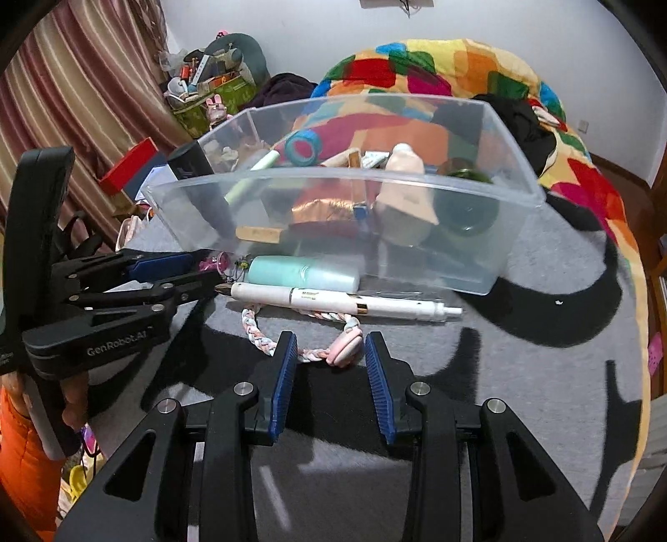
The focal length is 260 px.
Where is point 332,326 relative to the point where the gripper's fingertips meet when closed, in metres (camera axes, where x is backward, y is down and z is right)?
(-0.010, -0.009, 0.001)

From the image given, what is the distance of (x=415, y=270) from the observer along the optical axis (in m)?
0.14

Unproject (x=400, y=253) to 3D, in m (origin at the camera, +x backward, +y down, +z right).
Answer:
(-0.128, -0.012, 0.037)

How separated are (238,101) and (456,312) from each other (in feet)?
5.80

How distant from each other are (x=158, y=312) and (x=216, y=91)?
5.550ft

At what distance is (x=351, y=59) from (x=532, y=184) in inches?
31.93

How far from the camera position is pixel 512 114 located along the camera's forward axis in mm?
400

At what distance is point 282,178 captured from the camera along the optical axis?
0.11 meters

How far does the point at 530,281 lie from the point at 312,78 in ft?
6.03

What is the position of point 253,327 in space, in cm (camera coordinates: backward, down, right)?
(-14.1, 2.9, -4.2)

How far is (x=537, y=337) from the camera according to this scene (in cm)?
10.6

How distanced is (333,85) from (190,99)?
4.336 feet

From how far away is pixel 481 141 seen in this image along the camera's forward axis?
0.17 m

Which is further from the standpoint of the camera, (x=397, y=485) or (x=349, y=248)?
(x=349, y=248)

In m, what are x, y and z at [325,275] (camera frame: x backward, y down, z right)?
(-0.145, -0.001, -0.001)

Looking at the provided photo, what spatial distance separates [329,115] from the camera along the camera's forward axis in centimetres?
21.9

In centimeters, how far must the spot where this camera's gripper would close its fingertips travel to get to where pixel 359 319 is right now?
2.2

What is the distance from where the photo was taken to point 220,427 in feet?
0.18

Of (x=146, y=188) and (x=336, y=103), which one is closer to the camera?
(x=146, y=188)

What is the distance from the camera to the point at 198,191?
0.14m

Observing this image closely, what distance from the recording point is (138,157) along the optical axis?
30.58 inches

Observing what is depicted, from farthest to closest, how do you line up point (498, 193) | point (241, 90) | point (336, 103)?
point (241, 90) → point (336, 103) → point (498, 193)

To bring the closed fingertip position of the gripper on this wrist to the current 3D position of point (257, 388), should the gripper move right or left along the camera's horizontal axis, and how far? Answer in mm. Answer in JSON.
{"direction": "left", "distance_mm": 24}

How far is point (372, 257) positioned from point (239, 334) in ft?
0.30

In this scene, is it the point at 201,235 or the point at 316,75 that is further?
the point at 316,75

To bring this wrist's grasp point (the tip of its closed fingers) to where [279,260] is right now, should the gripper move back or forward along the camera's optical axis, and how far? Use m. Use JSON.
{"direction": "forward", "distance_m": 0.030}

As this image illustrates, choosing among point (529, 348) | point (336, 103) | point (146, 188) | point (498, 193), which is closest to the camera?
point (498, 193)
